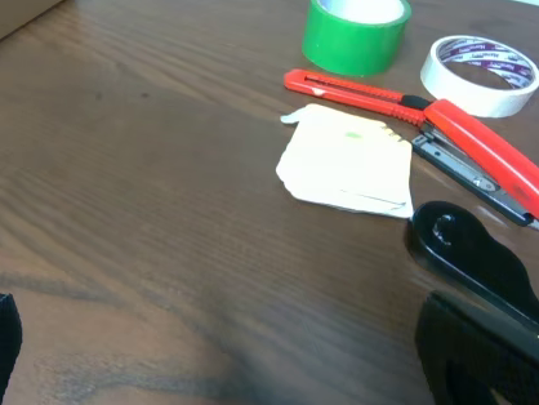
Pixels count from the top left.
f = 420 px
[request] What's the approach-axis offset to the red cutter from the fingertips? A rough figure will do.
[reply] 8 inches.
[request] Should the hand be moved left or right to match up with the green tape roll?
[reply] Right.
[request] What lateral offset separates the red cutter from the gripper's fingertips? A rough figure will do.
[reply] Right 6 inches.
[request] How much more forward travel do the fingers need to be level with the green tape roll? A rough figure will do.
[reply] 12 inches.
